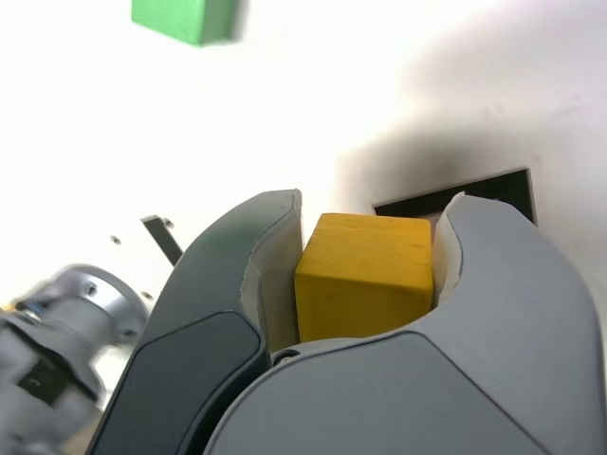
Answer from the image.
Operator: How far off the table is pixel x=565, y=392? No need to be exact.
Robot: Relative to the table, the height of pixel x=565, y=392 is 0.19 metres.
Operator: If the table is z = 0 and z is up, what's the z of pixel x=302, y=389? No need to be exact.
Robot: Measured up from the table, pixel x=302, y=389 is at 0.20 metres.
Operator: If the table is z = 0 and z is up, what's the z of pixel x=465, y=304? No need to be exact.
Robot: Pixel x=465, y=304 is 0.18 metres above the table.
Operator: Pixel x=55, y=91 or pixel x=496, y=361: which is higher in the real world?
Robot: Of pixel x=55, y=91 and pixel x=496, y=361, pixel x=496, y=361 is higher.
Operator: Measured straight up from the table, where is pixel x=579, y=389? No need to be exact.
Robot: Pixel x=579, y=389 is 0.19 metres above the table.
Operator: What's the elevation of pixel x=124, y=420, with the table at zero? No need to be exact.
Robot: Pixel x=124, y=420 is 0.21 metres above the table.
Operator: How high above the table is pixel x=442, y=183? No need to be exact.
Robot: Pixel x=442, y=183 is 0.00 metres above the table.
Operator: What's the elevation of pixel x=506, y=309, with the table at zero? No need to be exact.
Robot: Pixel x=506, y=309 is 0.18 metres above the table.
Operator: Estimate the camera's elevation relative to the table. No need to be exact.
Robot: The lens's height over the table is 0.23 metres.
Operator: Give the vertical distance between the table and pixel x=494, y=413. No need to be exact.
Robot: Relative to the table, the height of pixel x=494, y=413 is 0.20 metres.
